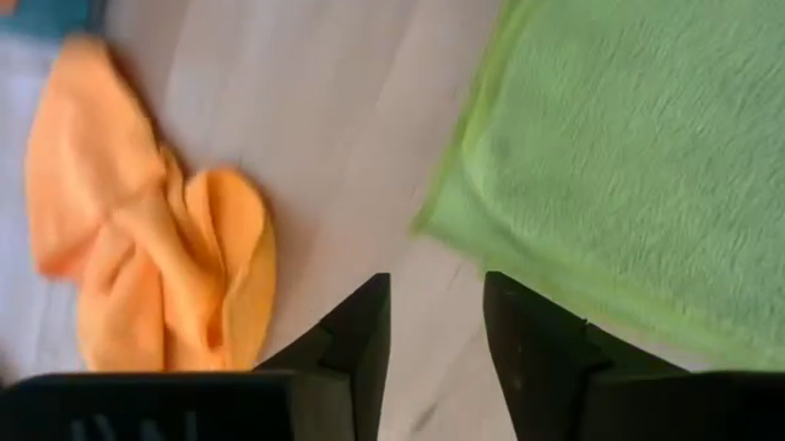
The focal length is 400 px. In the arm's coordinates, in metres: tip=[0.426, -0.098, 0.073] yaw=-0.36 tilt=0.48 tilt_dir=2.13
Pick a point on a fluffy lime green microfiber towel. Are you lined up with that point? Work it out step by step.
Fluffy lime green microfiber towel: pixel (608, 191)
Spot straight below the gripper: (481, 257)
Gap right in the image ≈ 0.049 m
Gap up in the image ≈ 0.029 m
Image right, in the arm's axes = (cos(yaw), sin(yaw)) = (cos(-0.36), sin(-0.36)) = (0.936, -0.352)
Image up, in the arm's axes = (-sin(yaw), cos(yaw)) = (0.352, 0.936)
Move = gap right × image right + gap up × image up = 0.049 × (0.936, -0.352) + 0.029 × (0.352, 0.936) = (0.056, 0.010) m
Target = tip + move = (0.426, -0.098) + (0.056, 0.010) = (0.482, -0.088) m
Length of the move = √(0.056² + 0.010²) = 0.057 m
Lined up (within 0.02 m)? 0.057 ≥ 0.02, so no
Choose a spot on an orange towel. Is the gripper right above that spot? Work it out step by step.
Orange towel: pixel (156, 239)
Spot straight below the gripper: (481, 257)
Gap right in the image ≈ -0.186 m
Gap up in the image ≈ 0.003 m
Image right, in the arm's axes = (cos(yaw), sin(yaw)) = (cos(-0.36), sin(-0.36)) = (0.936, -0.352)
Image up, in the arm's axes = (-sin(yaw), cos(yaw)) = (0.352, 0.936)
Move = gap right × image right + gap up × image up = -0.186 × (0.936, -0.352) + 0.003 × (0.352, 0.936) = (-0.173, 0.068) m
Target = tip + move = (0.426, -0.098) + (-0.173, 0.068) = (0.253, -0.030) m
Length of the move = √((-0.173)² + 0.068²) = 0.186 m
Lined up (within 0.02 m)? 0.186 ≥ 0.02, so no
